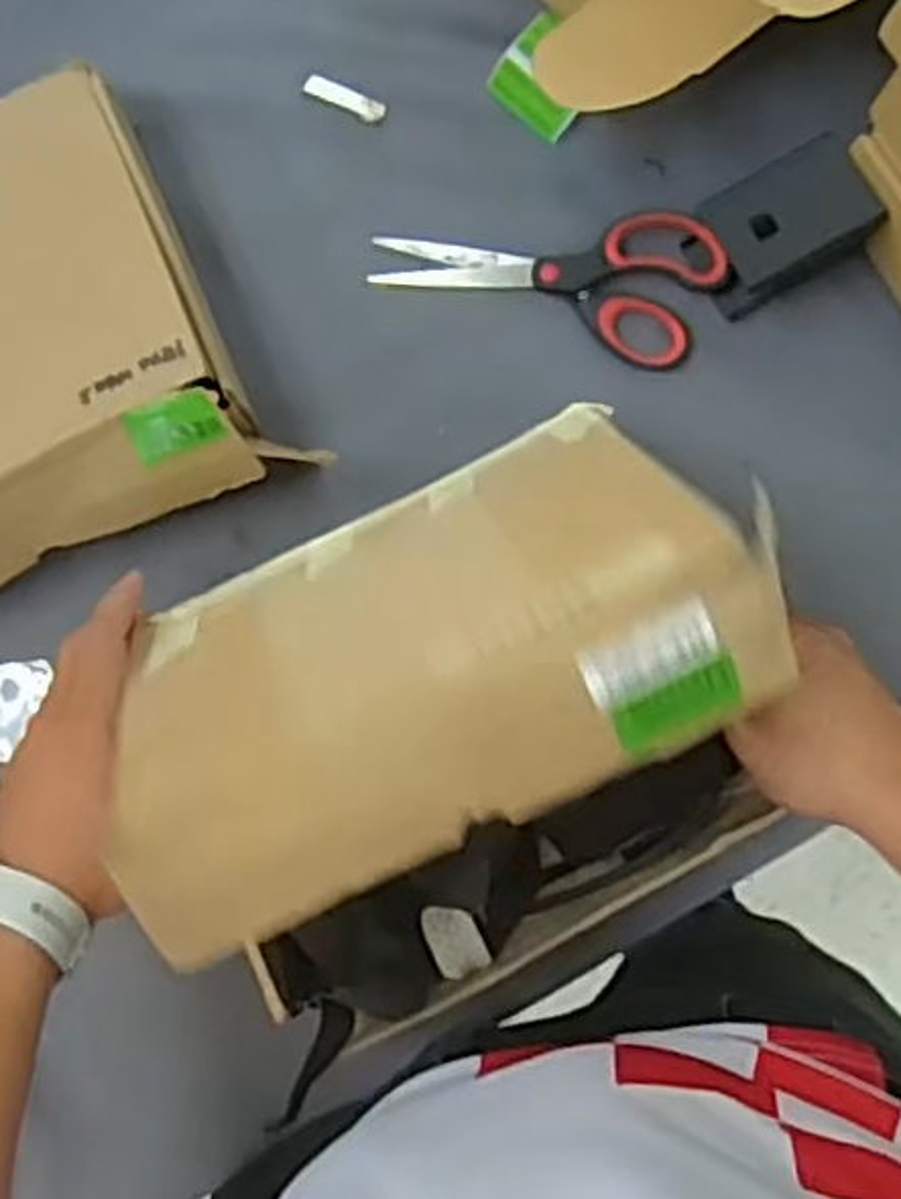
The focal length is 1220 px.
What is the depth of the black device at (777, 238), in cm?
63.5
